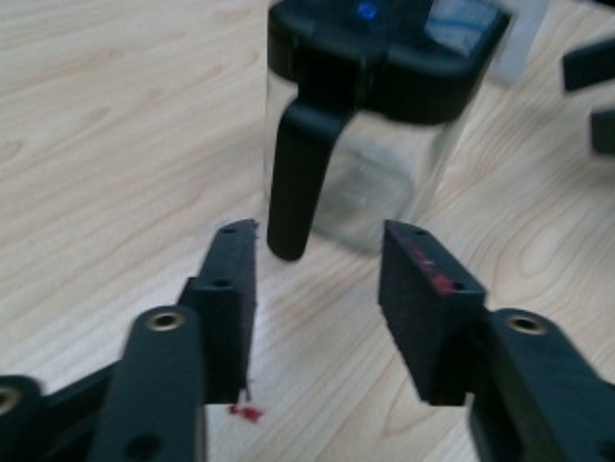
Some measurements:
1. Can you see whether the handle at 300,174 or the spot at pixel 423,349 is farther from the camera? Answer in a sentence.
When the handle at 300,174 and the spot at pixel 423,349 are compared by camera distance, the farther is the handle at 300,174.
2. Can you see whether the spot at pixel 444,68 or the spot at pixel 54,264 is farther from the camera? Answer in a sentence.
When the spot at pixel 444,68 and the spot at pixel 54,264 are compared by camera distance, the farther is the spot at pixel 54,264.
3. How far is the spot at pixel 73,307 from me, looking through this camera? A rough figure will do. Answer in a sentence.
The camera sees the spot at pixel 73,307 at a depth of 153mm.
4. Farther one, the spot at pixel 387,416 or the spot at pixel 181,278? Answer in a sentence.
Of the spot at pixel 387,416 and the spot at pixel 181,278, the one farther from the camera is the spot at pixel 181,278.
5. What distance is the spot at pixel 256,364 from the camera at? A rough figure will do. Answer in a sentence.
The depth of the spot at pixel 256,364 is 147mm.
6. How far is the handle at 300,174 located from the spot at pixel 256,364? A rough figure will do. Answer in a sentence.
From the handle at 300,174 to the spot at pixel 256,364 it is 69mm.
